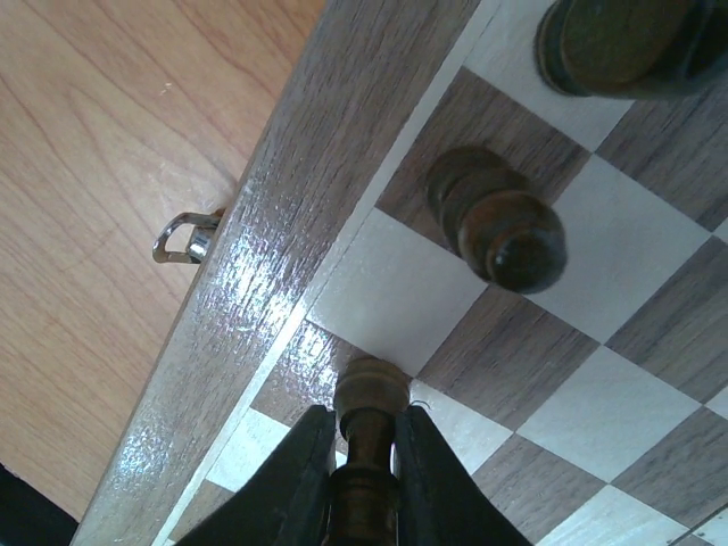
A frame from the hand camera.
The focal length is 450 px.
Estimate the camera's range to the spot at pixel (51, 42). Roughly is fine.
4 in

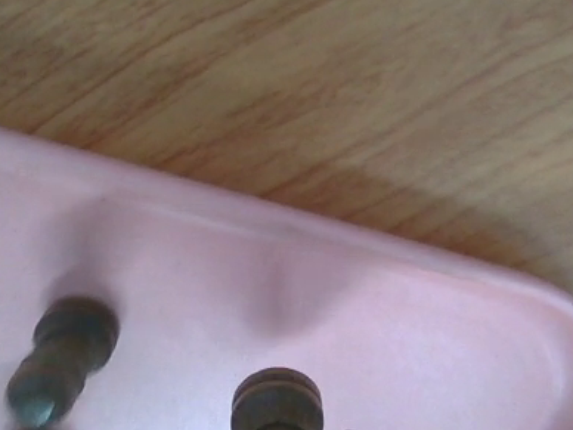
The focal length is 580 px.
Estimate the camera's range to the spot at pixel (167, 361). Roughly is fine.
5 in

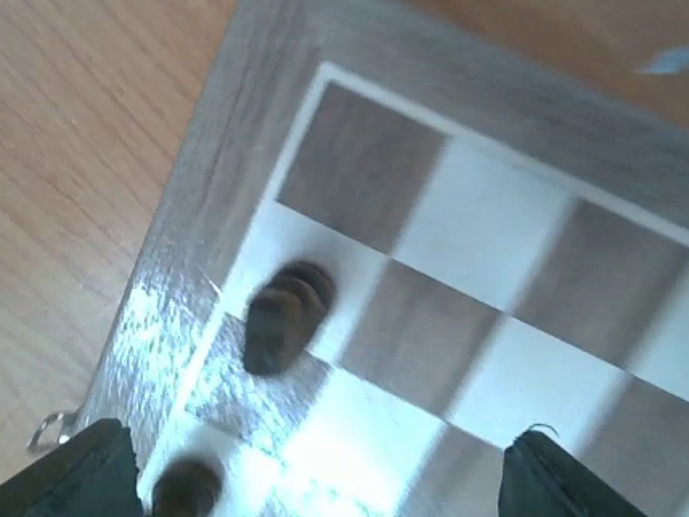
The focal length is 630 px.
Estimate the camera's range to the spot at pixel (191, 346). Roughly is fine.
6 in

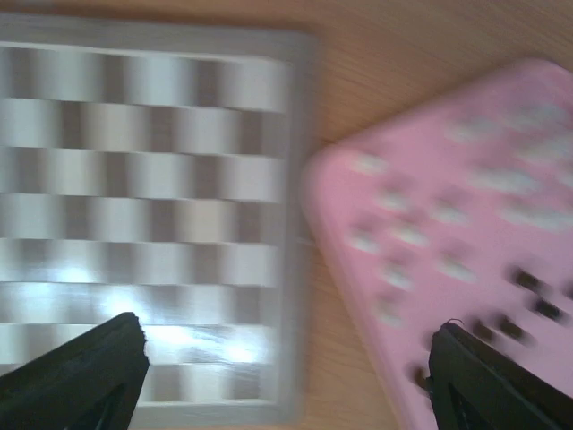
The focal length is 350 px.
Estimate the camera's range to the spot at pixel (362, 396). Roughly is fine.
11 in

